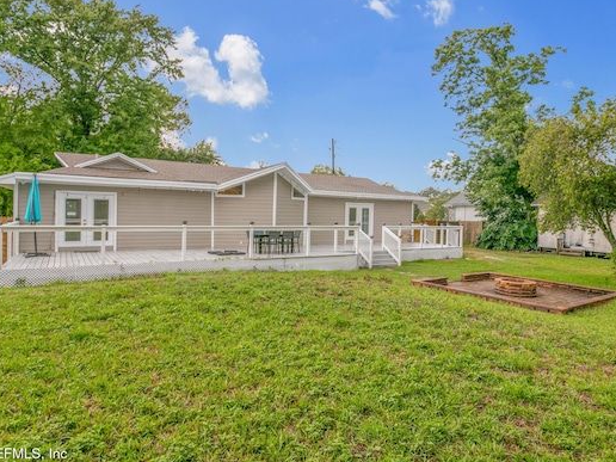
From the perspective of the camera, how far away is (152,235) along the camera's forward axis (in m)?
12.8

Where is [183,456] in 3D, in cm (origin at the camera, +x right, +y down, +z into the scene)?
(-90, 164, 275)

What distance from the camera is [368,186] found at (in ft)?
61.0

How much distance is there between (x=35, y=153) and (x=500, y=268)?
2218 centimetres

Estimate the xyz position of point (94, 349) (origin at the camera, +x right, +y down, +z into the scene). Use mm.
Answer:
(-2514, 1396, 4476)

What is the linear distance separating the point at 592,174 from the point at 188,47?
2392cm

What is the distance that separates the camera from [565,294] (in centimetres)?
898

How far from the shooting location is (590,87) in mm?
18875

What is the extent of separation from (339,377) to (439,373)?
3.56 ft

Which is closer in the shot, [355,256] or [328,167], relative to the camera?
[355,256]

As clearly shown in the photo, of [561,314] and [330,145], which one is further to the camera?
[330,145]

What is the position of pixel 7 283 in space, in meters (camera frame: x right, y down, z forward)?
(-6.27, 1.09, 7.94)

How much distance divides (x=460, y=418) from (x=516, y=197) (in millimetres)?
21988

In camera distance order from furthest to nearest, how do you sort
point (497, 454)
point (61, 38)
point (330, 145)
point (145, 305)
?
1. point (330, 145)
2. point (61, 38)
3. point (145, 305)
4. point (497, 454)

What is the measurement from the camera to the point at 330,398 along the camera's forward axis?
3.48 m

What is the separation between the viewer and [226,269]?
32.8ft

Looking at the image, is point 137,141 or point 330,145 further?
point 330,145

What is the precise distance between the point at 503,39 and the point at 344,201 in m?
14.4

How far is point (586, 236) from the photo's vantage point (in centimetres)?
1887

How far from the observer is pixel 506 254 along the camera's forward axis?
1910 centimetres

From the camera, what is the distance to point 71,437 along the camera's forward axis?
2.97m

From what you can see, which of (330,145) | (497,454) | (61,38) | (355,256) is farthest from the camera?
(330,145)

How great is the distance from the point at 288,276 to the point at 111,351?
5090 millimetres
